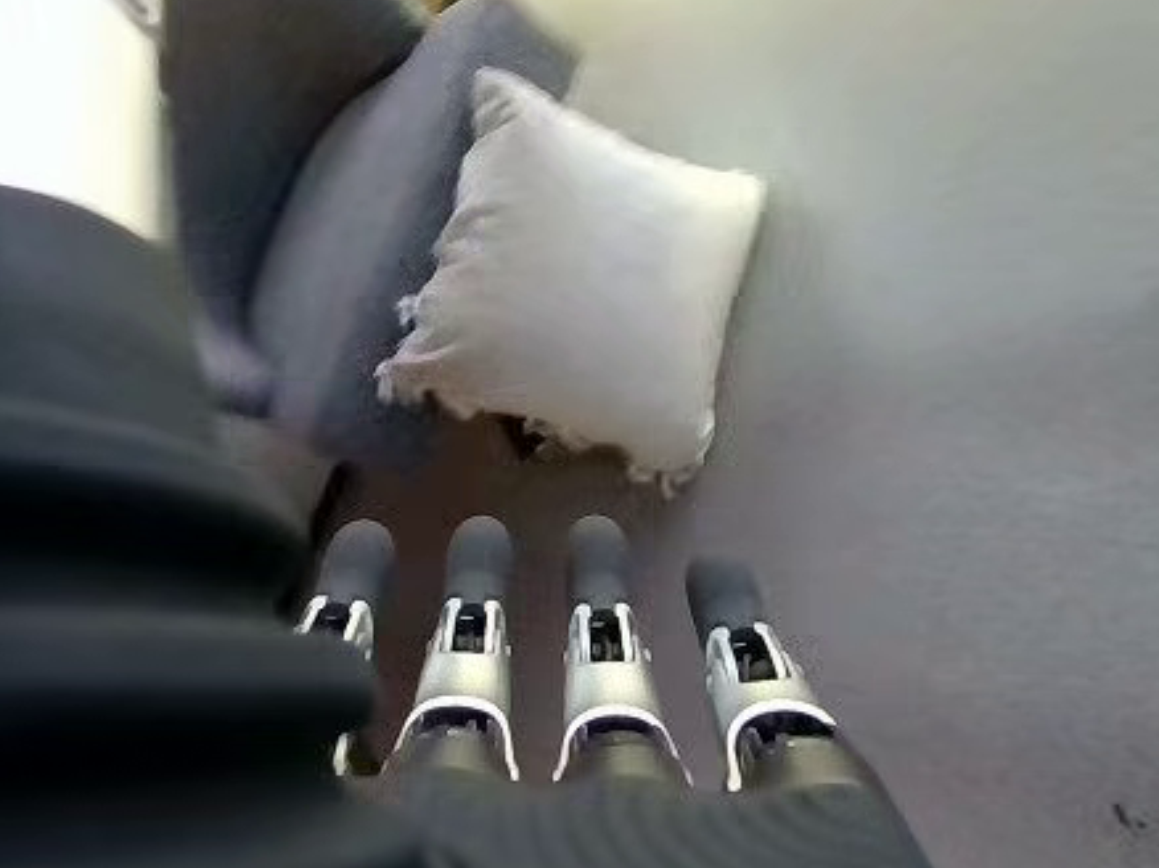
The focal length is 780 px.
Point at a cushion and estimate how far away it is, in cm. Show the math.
Position in the image: (572, 305)
Opposite edges: (443, 234), (723, 329)
Span in pixels = √((723 - 443)² + (329 - 234)²) = 296 px
True span ≈ 35.3 cm
Distance from the camera = focal length · true span / span in pixels = 780 · 35.3 / 296 = 93.0 cm
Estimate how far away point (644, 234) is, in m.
0.903
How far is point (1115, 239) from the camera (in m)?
0.692
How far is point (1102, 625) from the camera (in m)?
0.616
